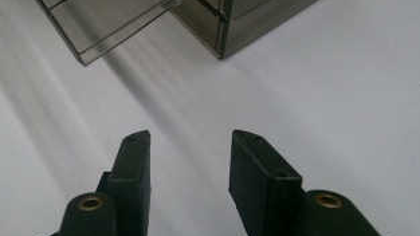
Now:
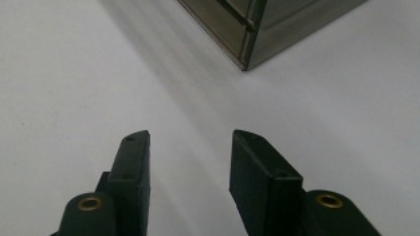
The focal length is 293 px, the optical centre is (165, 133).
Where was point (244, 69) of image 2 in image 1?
[220, 57]
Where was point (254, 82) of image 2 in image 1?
[229, 69]
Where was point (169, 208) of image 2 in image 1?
[157, 184]
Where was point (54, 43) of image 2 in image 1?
[43, 41]
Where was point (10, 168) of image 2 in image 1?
[6, 157]
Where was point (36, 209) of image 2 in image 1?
[33, 193]
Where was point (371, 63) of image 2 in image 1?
[332, 49]
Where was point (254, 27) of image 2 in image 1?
[226, 17]
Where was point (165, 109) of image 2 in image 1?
[150, 96]
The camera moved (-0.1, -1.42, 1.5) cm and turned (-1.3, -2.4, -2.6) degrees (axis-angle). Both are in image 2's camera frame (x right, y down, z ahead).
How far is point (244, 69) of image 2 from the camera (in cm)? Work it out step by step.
Same point in image 1: (220, 57)
Lens distortion: small
Without the rotation = (220, 57) rotated by (1.3, 2.4, 2.6) degrees = (237, 52)
Disparity in y = 52 − 69 = -17 px
Pixels from centre = 52 − 133 = -81 px
Depth = (focal length × move down − pixels from centre × move ahead) ÷ disparity = (293 × (-1.42) − (-81) × 1.5) ÷ (-17) = (-416.06 − (-121.5)) ÷ (-17) = -294.56 ÷ (-17) = 17.3 cm
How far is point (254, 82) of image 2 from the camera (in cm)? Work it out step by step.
Same point in image 1: (229, 69)
Lens distortion: small
Without the rotation = (229, 69) rotated by (1.3, 2.4, 2.6) degrees = (245, 65)
Disparity in y = 65 − 82 = -17 px
Pixels from centre = 65 − 133 = -68 px
Depth = (focal length × move down − pixels from centre × move ahead) ÷ disparity = (293 × (-1.42) − (-68) × 1.5) ÷ (-17) = (-416.06 − (-102)) ÷ (-17) = -314.06 ÷ (-17) = 18.5 cm
